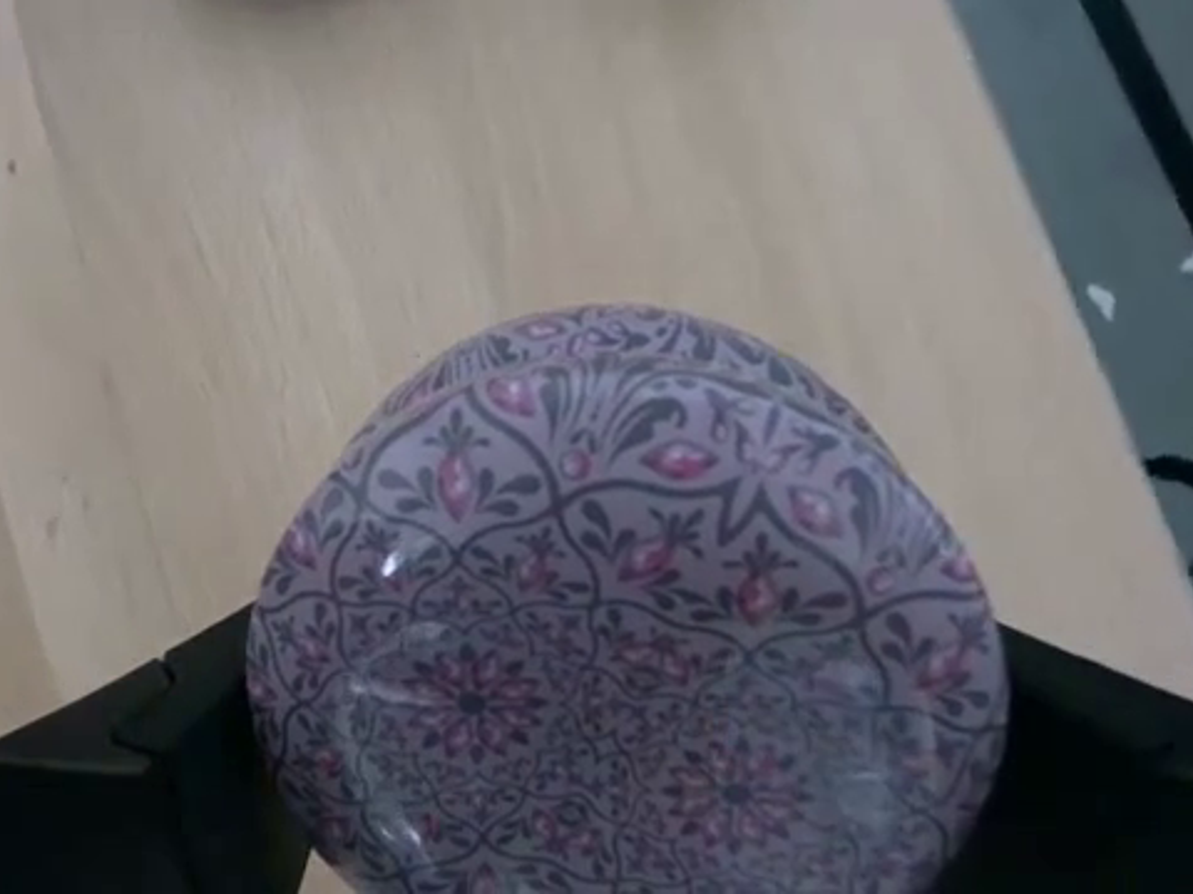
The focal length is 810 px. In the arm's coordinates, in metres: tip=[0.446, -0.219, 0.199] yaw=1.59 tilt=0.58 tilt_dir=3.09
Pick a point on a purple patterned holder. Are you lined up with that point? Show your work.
Purple patterned holder: at (625, 597)
Where the gripper would land: (586, 589)
Offset right in the image ≈ -0.003 m
Offset up in the image ≈ -0.004 m
Image right, in the arm's axes = (cos(yaw), sin(yaw)) = (cos(1.59), sin(1.59)) = (-0.019, 1.000)
Image up, in the arm's axes = (-sin(yaw), cos(yaw)) = (-1.000, -0.019)
Move = offset right × image right + offset up × image up = -0.003 × (-0.019, 1.000) + (-0.004) × (-1.000, -0.019) = (0.004, -0.003) m
Goal = tip + move = (0.446, -0.219) + (0.004, -0.003) = (0.450, -0.222) m
Length of the move = √(0.004² + (-0.003)²) = 0.005 m
Lined up (within 0.02 m)? 0.005 < 0.02, so yes
